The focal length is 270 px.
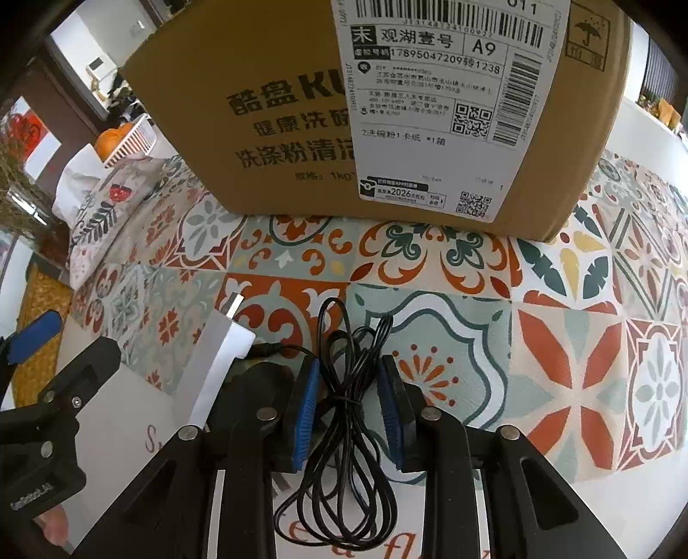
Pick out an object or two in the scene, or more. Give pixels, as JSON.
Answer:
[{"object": "bundled black cable", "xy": [344, 413]}]

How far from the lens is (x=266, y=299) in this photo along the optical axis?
0.160 m

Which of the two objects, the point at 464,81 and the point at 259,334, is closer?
the point at 464,81

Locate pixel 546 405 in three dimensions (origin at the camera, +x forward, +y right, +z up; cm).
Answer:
(9.8, 10.1, -5.6)

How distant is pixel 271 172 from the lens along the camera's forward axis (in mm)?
133

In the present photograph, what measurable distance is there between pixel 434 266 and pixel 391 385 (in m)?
0.076

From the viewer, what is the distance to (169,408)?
147 millimetres

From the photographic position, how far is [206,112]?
9.4cm

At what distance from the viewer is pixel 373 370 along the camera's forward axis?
0.407ft

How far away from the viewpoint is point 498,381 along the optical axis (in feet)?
0.364

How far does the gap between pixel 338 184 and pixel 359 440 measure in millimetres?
126

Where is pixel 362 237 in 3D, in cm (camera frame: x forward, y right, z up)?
(16.0, 0.9, 3.6)

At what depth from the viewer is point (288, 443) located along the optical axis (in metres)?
0.067

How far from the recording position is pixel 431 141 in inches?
3.61

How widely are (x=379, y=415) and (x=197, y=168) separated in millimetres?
183

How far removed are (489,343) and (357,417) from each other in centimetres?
7.5

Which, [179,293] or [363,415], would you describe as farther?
[179,293]
